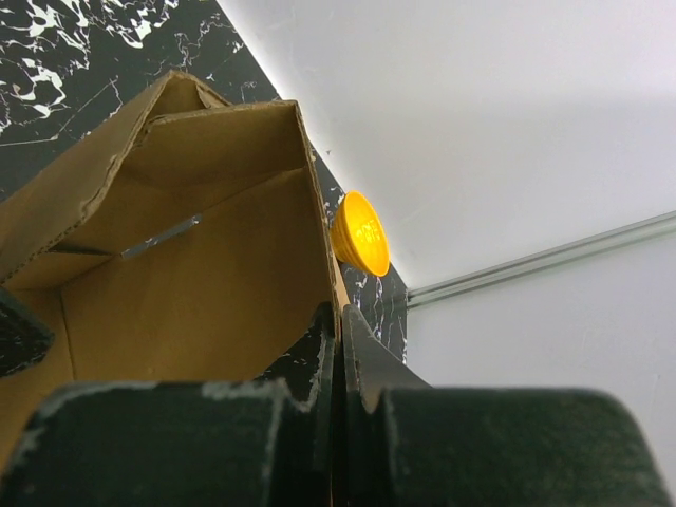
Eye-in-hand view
Relative to the camera, the surface at (303, 431) sits at a depth of 0.046 m.
The image puts the surface at (216, 344) at a depth of 0.174 m.
Comparing the surface at (418, 284) and the surface at (79, 126), the more distant object is the surface at (418, 284).
The range from the camera to the surface at (141, 171) is 0.131 m.
